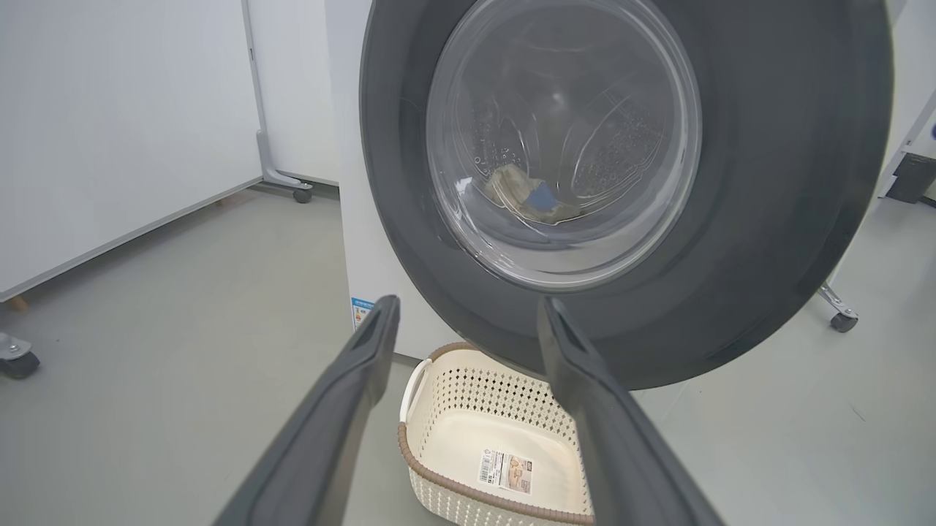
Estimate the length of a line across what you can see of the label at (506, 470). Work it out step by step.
True size ≈ 7.7 cm
Opposite edges: (481, 464), (531, 477)
Size in the image = √((531 − 481)² + (477 − 464)²) = 52 px
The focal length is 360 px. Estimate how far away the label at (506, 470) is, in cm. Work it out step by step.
Depth = focal length × true size / size in the image = 360 × 7.7 / 52 = 53.3 cm
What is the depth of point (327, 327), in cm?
77.1
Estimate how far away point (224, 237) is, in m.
1.034
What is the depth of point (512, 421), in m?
0.598
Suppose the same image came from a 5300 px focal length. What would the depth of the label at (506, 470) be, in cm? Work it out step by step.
Depth = focal length × true size / size in the image = 5300 × 7.7 / 52 = 784.8 cm
